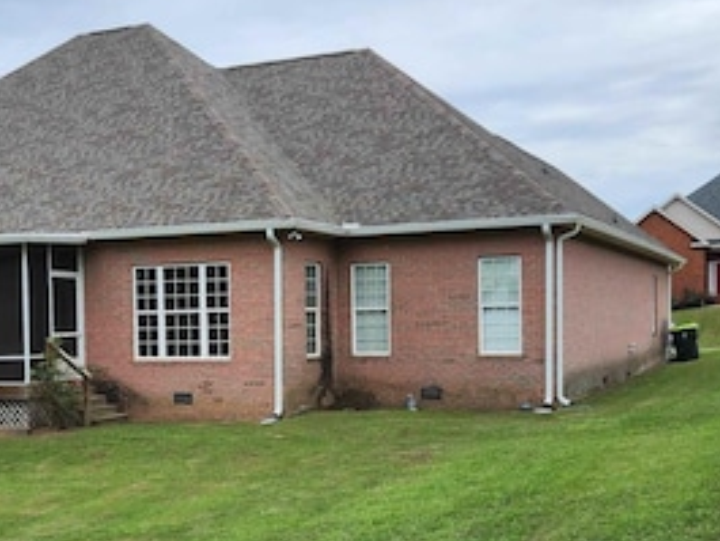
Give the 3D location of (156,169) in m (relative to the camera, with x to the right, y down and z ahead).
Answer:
(-3.96, -1.95, 22.38)

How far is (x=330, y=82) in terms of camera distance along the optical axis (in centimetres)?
2684

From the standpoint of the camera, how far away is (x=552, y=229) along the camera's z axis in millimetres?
20910

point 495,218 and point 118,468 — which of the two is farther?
point 495,218

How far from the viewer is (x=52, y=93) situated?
85.9ft

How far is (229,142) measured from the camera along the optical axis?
22.5m

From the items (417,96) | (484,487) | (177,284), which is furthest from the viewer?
(417,96)

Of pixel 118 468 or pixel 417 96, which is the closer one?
pixel 118 468

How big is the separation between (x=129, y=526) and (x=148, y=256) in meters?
10.4

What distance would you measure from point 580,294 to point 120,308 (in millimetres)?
8745

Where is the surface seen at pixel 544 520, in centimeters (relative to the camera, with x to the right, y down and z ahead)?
(141, 194, 914)

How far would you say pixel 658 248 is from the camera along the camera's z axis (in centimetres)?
3077

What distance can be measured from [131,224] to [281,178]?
121 inches

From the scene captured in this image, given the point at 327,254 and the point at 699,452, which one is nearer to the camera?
the point at 699,452

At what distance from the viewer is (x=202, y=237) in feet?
68.0

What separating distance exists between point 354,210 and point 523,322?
150 inches

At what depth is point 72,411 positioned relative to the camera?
19879 millimetres

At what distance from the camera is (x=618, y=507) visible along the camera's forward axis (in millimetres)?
9152

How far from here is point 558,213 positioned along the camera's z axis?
20681mm

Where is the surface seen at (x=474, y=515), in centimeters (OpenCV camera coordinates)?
(93, 204, 975)

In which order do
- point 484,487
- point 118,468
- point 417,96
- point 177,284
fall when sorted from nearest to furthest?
point 484,487 < point 118,468 < point 177,284 < point 417,96

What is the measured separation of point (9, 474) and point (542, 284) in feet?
32.9

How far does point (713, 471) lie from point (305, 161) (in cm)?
1534
